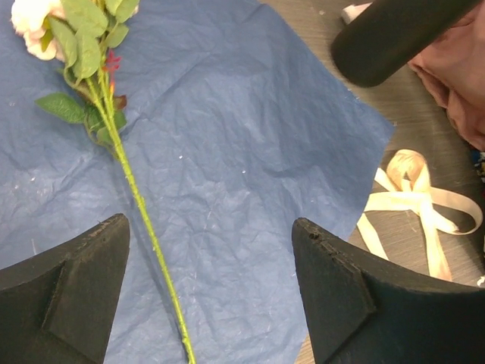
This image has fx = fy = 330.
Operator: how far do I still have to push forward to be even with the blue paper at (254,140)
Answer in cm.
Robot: 19.7 cm
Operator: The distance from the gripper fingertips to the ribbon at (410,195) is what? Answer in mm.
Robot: 365 mm
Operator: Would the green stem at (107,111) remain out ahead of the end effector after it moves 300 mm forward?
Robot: no
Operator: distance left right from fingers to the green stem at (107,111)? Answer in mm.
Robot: left: 94 mm
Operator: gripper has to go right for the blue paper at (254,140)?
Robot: yes
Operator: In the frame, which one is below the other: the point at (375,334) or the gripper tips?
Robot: the point at (375,334)
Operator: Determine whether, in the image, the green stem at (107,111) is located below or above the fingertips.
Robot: above
